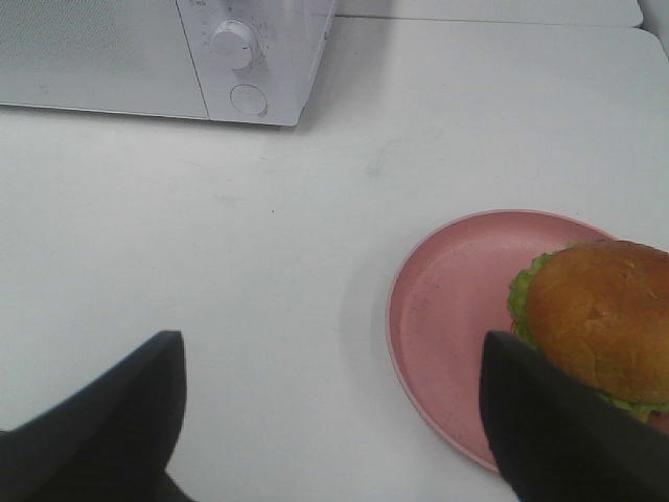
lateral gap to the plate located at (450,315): 3.6 inches right
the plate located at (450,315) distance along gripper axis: 9.4 inches
